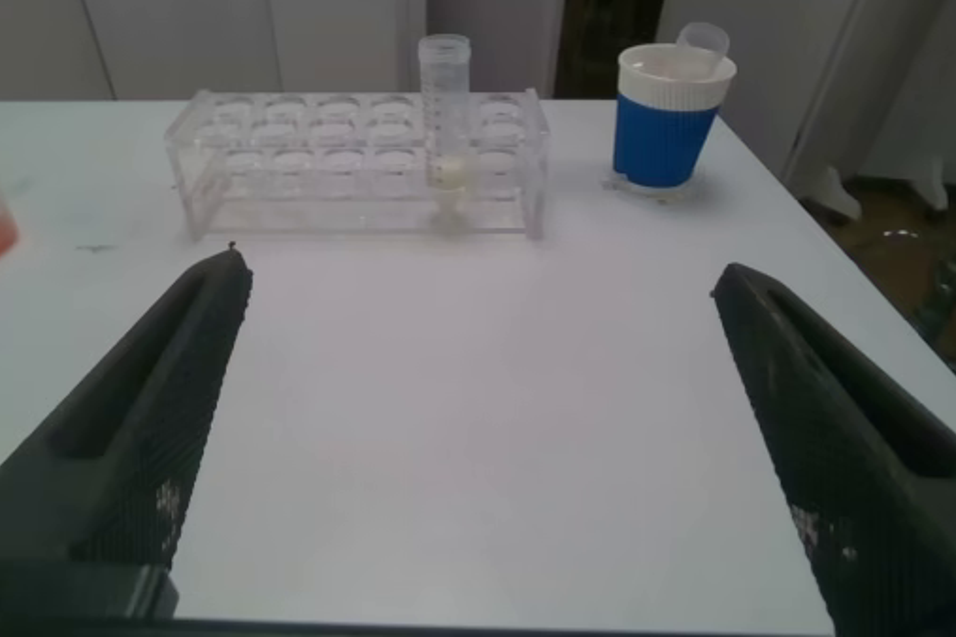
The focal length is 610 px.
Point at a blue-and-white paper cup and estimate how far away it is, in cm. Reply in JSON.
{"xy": [668, 108], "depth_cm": 40.8}
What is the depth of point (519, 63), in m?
1.219
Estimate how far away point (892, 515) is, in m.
0.073
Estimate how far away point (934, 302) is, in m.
1.016
